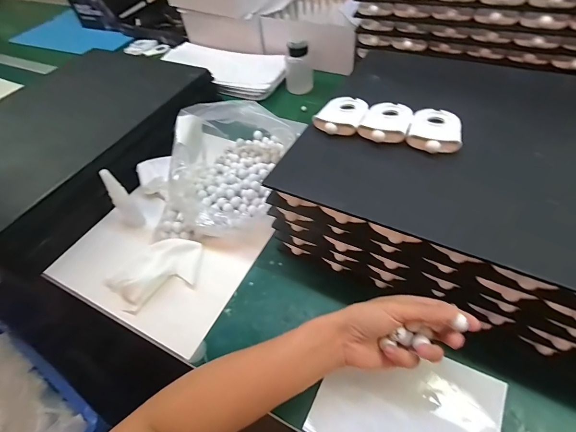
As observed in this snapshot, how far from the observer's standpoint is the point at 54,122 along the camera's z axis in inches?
29.72

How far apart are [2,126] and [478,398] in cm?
91.3

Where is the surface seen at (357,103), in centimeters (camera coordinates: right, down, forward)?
(9.9, -16.0, 46.1)

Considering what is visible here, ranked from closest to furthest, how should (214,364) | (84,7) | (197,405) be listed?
1. (197,405)
2. (214,364)
3. (84,7)

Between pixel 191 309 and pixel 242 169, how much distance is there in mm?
248

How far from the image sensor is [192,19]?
2.888ft

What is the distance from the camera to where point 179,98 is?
2.114ft

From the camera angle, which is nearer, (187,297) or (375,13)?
(187,297)

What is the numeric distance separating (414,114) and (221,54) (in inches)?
28.43

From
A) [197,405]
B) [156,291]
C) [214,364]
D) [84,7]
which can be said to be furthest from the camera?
[84,7]

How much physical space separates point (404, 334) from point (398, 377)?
75mm

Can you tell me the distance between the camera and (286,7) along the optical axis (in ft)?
2.667

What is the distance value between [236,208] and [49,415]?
52.8cm

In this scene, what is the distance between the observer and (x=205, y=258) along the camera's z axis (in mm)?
479

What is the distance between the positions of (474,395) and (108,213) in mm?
590

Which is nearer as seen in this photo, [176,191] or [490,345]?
[490,345]

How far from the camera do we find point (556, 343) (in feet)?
1.099

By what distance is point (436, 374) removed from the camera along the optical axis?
35.8 cm

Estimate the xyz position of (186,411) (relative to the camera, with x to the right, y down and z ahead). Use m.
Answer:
(-0.097, 0.186, 0.307)

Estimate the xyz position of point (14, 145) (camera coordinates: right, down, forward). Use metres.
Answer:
(-0.578, -0.149, 0.682)

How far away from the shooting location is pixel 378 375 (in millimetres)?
365

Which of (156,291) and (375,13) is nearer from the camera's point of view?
(156,291)

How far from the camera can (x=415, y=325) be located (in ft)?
1.096
